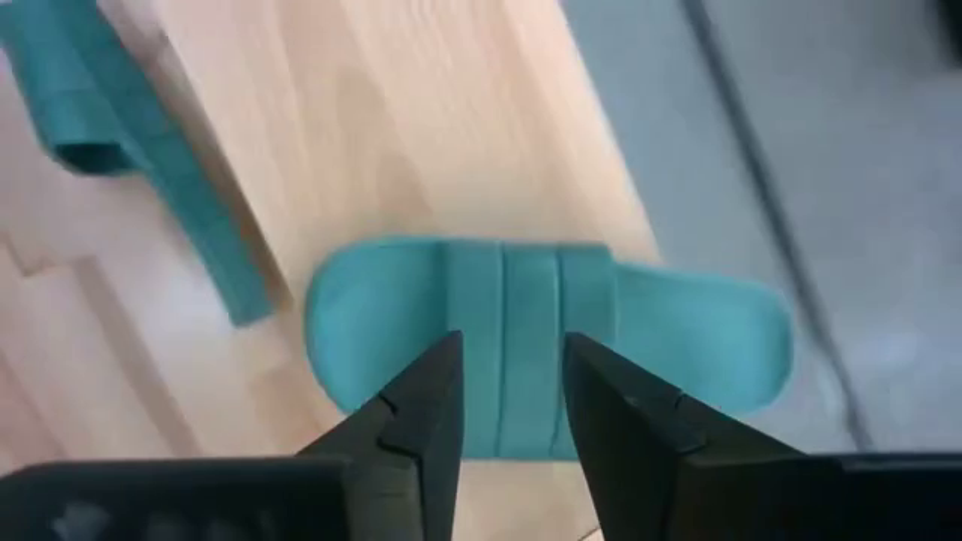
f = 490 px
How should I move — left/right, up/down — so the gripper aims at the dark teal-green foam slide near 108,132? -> left 20.4 cm, up 3.2 cm
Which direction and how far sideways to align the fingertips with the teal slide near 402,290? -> left 4.4 cm
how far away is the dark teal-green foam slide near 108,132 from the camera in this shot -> about 25.3 cm
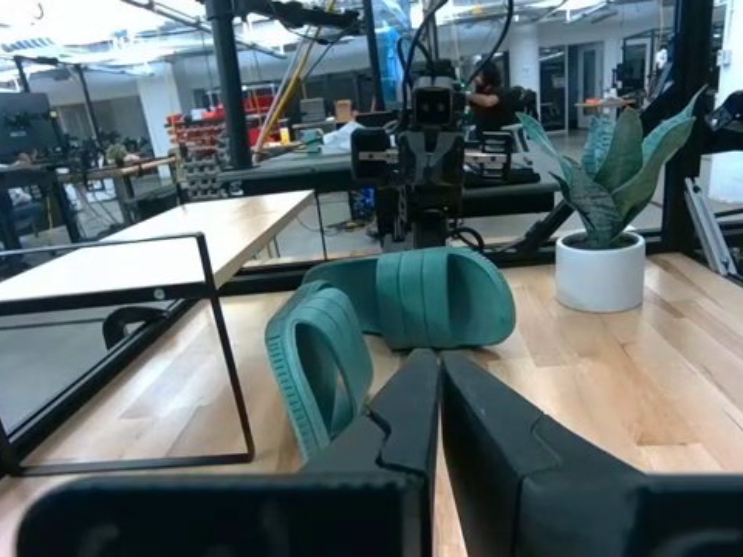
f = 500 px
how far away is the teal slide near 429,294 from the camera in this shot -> about 44.3 cm
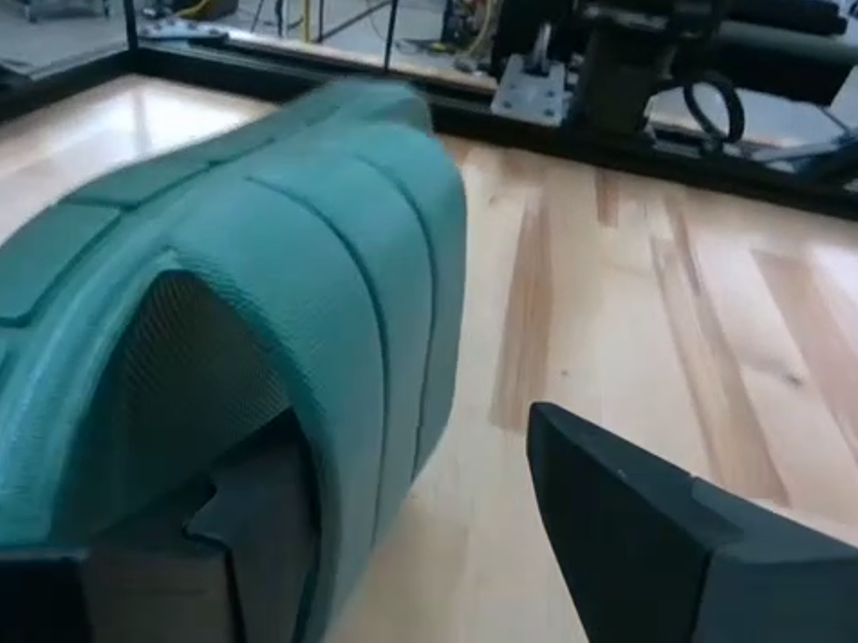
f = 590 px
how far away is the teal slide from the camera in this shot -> about 7.9 cm
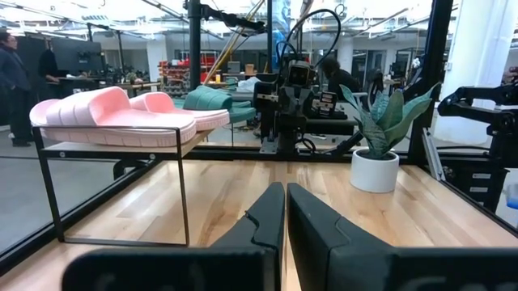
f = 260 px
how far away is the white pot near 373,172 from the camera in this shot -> about 49.8 cm
